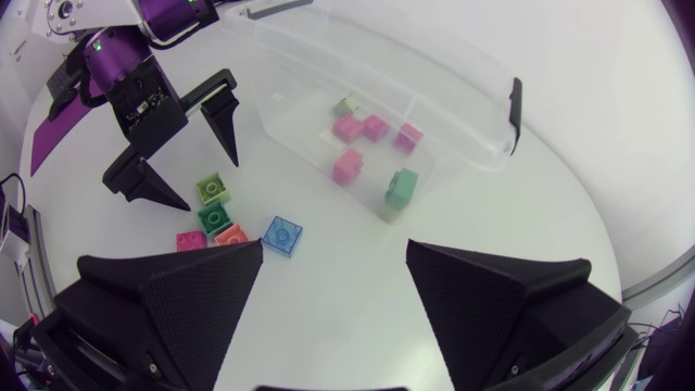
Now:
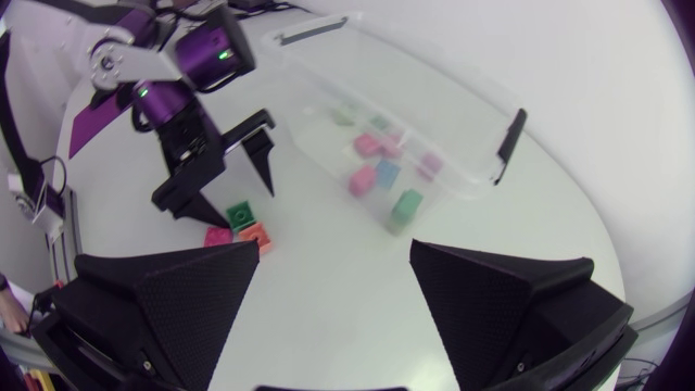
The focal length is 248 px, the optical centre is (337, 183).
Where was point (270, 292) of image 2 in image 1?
[259, 302]
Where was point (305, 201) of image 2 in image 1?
[285, 194]
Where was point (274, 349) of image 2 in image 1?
[273, 366]
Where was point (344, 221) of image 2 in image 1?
[331, 212]
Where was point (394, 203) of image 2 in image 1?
[387, 187]
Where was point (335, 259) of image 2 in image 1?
[326, 256]
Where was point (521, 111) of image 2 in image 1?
[516, 80]
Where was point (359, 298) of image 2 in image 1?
[360, 296]
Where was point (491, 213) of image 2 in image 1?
[483, 190]
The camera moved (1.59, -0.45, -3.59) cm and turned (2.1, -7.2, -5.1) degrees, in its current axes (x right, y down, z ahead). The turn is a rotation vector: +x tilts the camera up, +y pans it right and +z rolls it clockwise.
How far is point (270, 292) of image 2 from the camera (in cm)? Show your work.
Match in image 1: (259, 302)
Lens distortion: too large to triangulate
Estimated depth ~ 26.3 cm
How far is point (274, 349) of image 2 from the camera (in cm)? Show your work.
Match in image 1: (273, 366)
Lens distortion: too large to triangulate
Estimated depth ~ 22.6 cm
